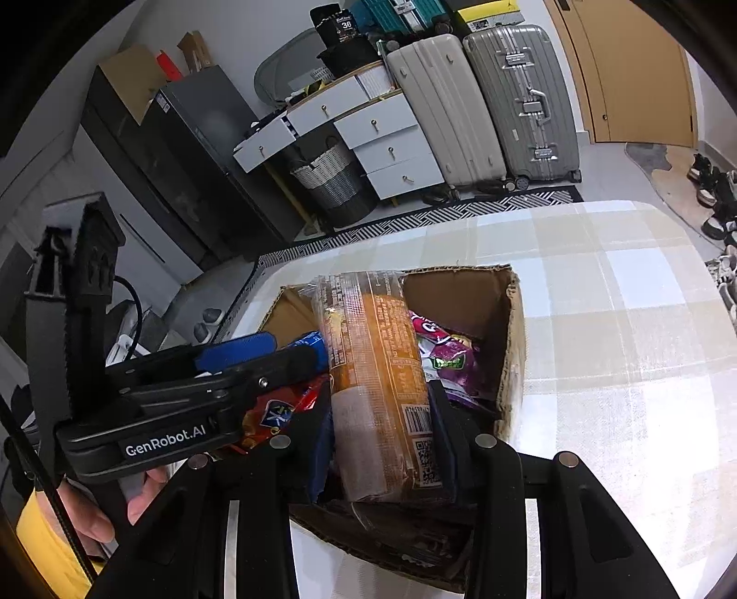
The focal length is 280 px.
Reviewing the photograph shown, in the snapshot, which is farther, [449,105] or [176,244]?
[176,244]

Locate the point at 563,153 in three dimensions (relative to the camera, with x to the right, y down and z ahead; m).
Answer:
(0.913, -0.833, 1.017)

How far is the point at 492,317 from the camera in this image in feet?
0.583

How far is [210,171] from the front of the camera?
58.97 inches

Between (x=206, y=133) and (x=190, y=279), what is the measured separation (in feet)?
6.736

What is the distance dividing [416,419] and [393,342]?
1.25 inches

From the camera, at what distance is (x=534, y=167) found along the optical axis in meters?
1.162

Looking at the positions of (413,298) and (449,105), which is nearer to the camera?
(413,298)

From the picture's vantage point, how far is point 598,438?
15.1cm

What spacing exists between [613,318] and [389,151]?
1489 millimetres

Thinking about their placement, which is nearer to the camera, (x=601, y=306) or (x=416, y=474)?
(x=416, y=474)

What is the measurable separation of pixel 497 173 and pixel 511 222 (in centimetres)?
126.7

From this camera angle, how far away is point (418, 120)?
1.148 metres

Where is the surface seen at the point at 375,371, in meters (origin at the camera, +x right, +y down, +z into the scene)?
(-0.002, 0.019, 0.103)

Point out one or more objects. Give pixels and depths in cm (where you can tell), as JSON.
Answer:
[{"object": "yellow sleeve", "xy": [50, 550]}, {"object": "box", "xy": [512, 344], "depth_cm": 11.9}, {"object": "purple bag", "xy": [442, 360], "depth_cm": 17.0}, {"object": "long clear-wrapped orange cake pack", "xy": [372, 360]}]

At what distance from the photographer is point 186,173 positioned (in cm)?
155.0

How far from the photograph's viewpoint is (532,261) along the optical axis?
0.279 meters

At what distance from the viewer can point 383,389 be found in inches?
3.91
